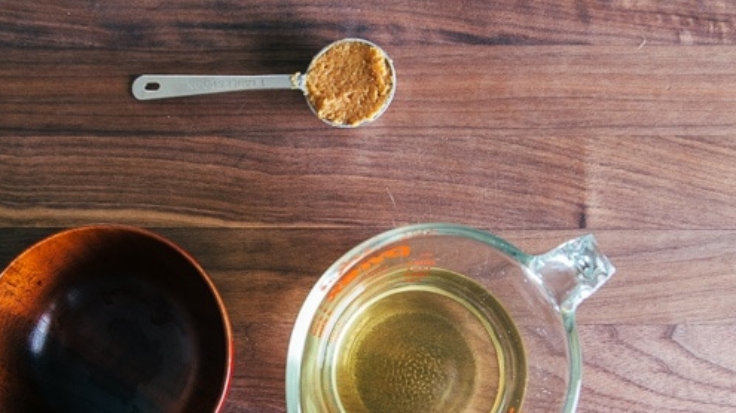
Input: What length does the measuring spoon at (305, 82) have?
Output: 11.5 cm
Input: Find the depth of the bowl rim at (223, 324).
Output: 50.3 cm
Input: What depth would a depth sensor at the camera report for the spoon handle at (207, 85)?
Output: 52.9 cm
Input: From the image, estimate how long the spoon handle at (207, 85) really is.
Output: 7.3 cm
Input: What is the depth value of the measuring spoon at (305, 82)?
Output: 52.9 cm
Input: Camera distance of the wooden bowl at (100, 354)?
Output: 53.7 cm
